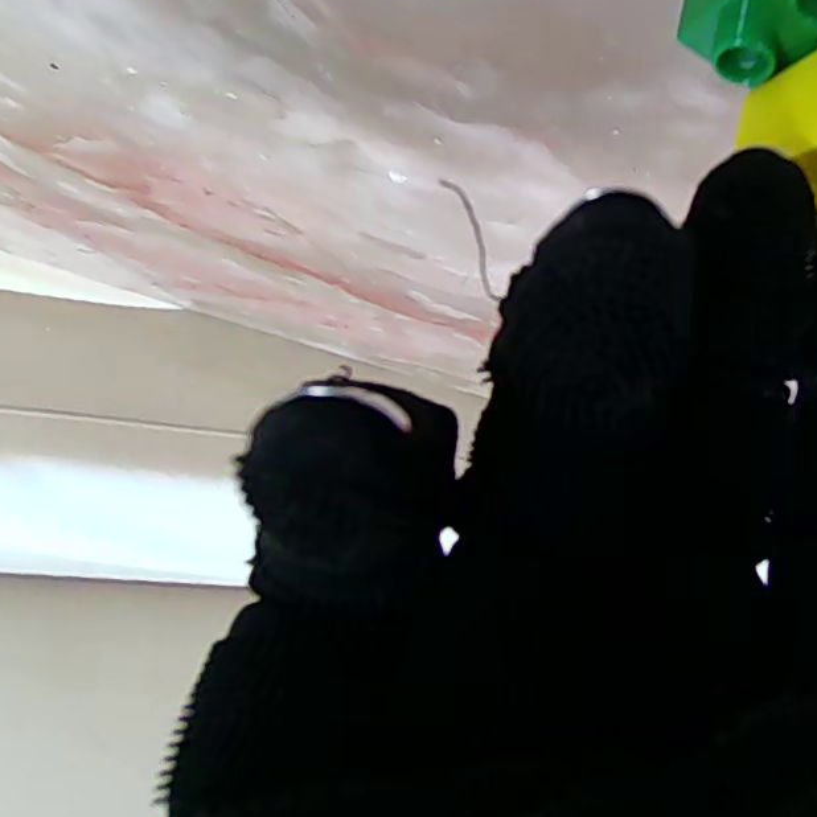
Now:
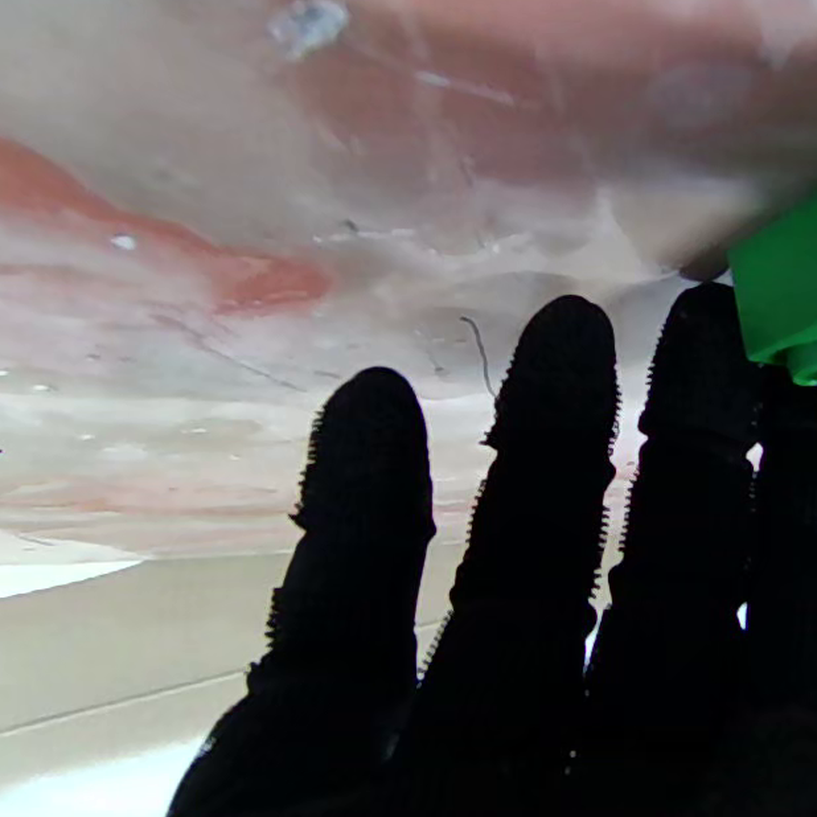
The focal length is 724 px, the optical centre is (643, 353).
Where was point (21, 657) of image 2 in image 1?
[54, 353]
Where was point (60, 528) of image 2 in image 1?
[110, 223]
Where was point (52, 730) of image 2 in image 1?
[61, 423]
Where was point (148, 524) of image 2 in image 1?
[187, 245]
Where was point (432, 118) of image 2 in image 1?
out of view
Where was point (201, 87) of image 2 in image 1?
out of view
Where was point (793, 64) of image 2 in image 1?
out of view
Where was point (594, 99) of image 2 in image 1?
out of view
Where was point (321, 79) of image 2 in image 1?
out of view
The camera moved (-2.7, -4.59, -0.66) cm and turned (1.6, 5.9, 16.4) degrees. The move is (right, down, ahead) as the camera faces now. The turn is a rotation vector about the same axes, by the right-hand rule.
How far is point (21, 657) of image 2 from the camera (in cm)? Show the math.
Match in image 1: (54, 353)
Lens distortion: too large to triangulate
Depth by eye: about 34.4 cm
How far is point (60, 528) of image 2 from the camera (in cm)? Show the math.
Match in image 1: (110, 223)
Lens distortion: small
Without the rotation = (110, 223) rotated by (-1.6, -5.9, -16.4) degrees = (-27, 413)
Parallax in y = 413 - 528 = -115 px
Pixels from centre = 413 - 353 = 60 px
Depth = (focal length * move down - pixels from centre * move ahead) / parallax = (724 * (-4.59) - 60 * (-0.66)) / (-115) = (-3323.16 - (-39.6)) / (-115) = -3283.56 / (-115) = 28.6 cm
